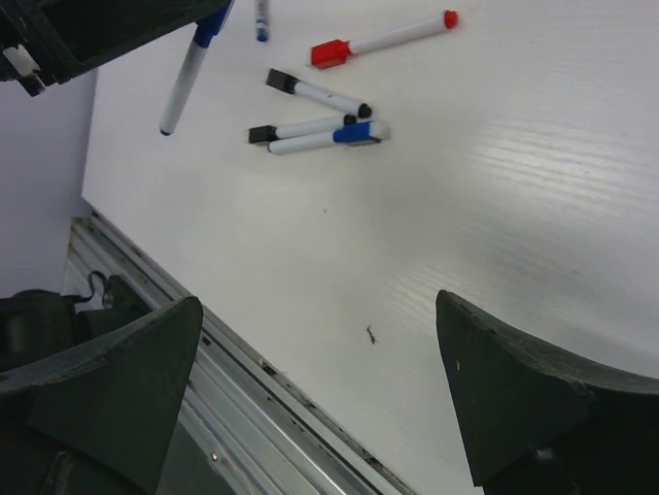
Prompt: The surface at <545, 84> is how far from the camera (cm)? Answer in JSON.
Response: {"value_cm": 19.6}

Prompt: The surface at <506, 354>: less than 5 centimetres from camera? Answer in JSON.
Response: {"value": false}

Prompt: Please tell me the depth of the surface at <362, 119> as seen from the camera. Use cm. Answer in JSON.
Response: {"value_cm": 26.7}

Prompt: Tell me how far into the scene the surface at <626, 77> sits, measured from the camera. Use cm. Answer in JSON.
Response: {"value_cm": 17.5}

